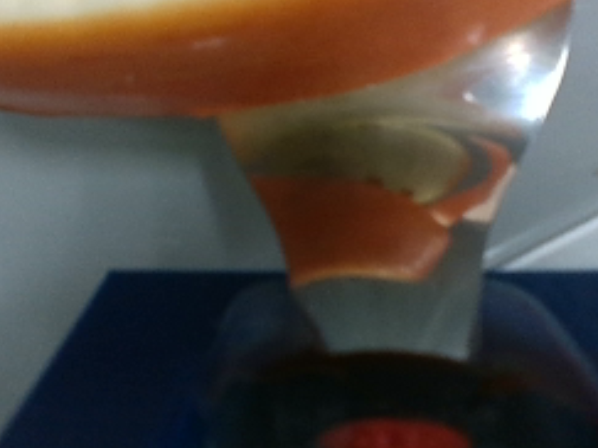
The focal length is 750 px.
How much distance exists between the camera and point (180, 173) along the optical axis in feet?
0.35

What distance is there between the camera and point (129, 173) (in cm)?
10.8

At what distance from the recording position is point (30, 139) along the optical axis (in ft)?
0.36

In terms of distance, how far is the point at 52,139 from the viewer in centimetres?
11.0

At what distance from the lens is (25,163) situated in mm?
110

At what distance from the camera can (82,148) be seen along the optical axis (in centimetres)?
10.9
